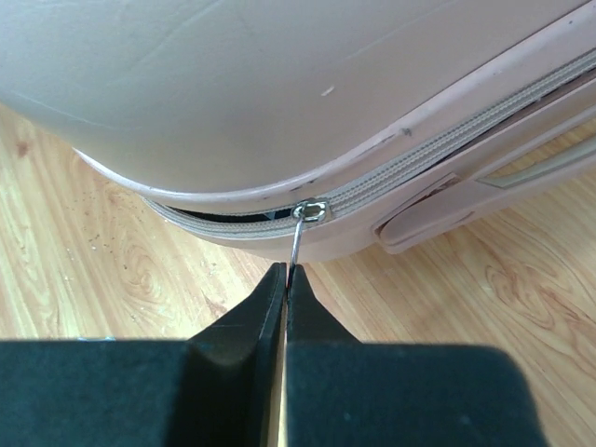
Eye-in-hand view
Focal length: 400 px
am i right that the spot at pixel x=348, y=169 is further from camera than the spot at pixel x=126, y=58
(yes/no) Yes.
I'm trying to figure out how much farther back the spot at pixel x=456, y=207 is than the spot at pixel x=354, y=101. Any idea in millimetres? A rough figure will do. 63
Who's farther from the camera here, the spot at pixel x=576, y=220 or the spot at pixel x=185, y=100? spot at pixel x=576, y=220
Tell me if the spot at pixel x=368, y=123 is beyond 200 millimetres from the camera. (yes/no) No.
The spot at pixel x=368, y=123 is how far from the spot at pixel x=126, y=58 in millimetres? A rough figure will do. 57
